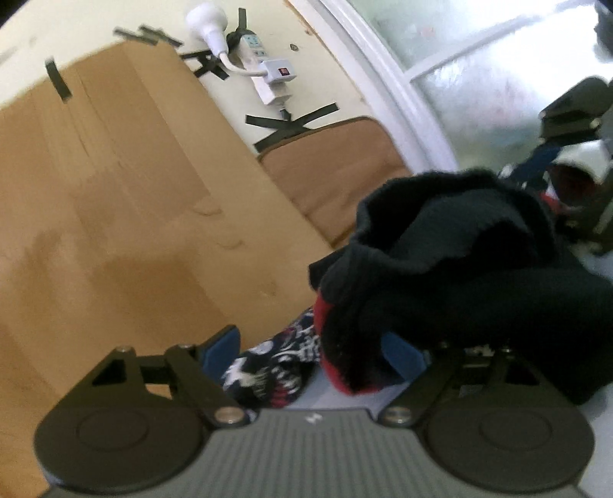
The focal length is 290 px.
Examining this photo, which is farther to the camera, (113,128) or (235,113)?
(235,113)

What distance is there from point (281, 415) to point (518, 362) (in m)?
0.076

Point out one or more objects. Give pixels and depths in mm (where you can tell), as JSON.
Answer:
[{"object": "knit garment", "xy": [460, 261]}, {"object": "patterned sock", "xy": [276, 368]}, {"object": "cardboard", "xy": [134, 211], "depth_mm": 314}]

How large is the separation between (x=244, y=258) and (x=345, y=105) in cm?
38.0

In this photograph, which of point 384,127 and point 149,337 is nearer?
point 149,337

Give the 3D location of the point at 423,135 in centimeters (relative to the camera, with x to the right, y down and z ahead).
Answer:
(24.3, -28.7, 55.1)

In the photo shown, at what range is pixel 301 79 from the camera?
47.1 centimetres

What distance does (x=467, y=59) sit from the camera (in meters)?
0.405

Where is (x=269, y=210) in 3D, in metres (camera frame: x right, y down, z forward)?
(-0.063, -0.080, 0.408)

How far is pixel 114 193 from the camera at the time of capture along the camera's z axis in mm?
298

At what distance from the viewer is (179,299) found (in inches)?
13.36

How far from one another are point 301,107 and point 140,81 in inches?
11.38

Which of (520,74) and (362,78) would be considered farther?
(362,78)

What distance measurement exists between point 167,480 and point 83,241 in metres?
0.358

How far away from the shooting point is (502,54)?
35.1cm

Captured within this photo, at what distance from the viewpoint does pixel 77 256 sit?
0.268m

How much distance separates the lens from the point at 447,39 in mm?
403

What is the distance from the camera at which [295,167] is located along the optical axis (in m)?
0.436
